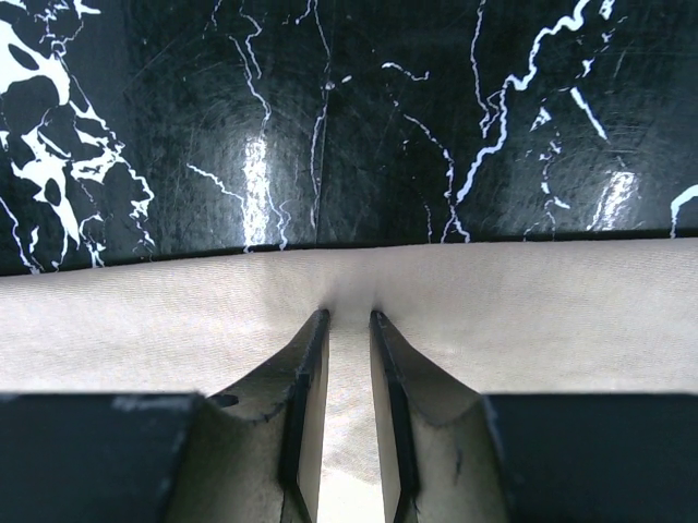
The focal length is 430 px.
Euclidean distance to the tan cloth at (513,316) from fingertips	0.056 m
